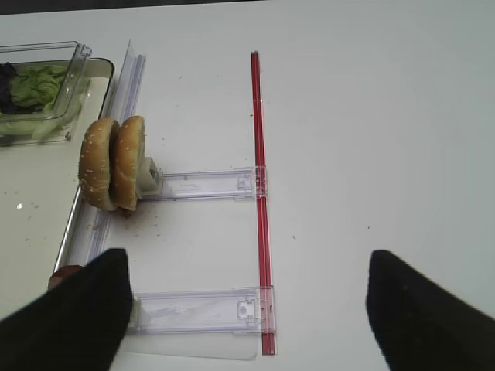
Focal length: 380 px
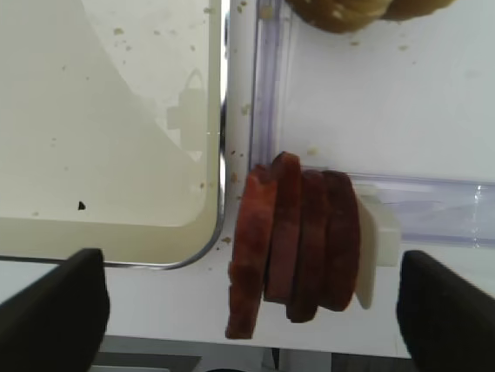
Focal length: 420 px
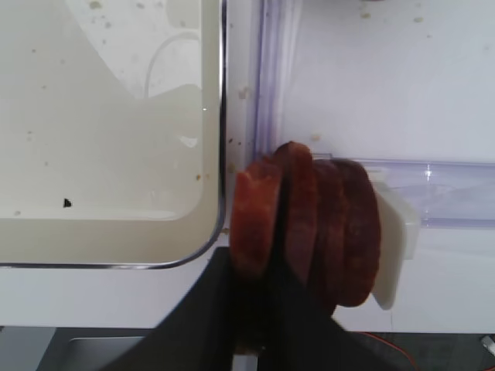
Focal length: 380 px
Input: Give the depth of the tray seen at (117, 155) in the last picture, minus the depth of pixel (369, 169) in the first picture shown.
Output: -24.2 centimetres
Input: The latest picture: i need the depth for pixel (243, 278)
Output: 10.2 centimetres
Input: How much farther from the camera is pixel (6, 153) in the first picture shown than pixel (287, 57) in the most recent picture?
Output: 28.8 centimetres
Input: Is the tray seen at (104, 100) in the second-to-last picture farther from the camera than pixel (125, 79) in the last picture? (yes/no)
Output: yes
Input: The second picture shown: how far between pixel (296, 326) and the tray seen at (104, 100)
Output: 15.7 centimetres
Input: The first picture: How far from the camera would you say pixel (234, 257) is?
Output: 36.0 centimetres
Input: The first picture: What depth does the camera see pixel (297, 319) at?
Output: 32.5 centimetres
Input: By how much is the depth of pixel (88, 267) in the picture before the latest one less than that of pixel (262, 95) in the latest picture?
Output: 5.7 centimetres
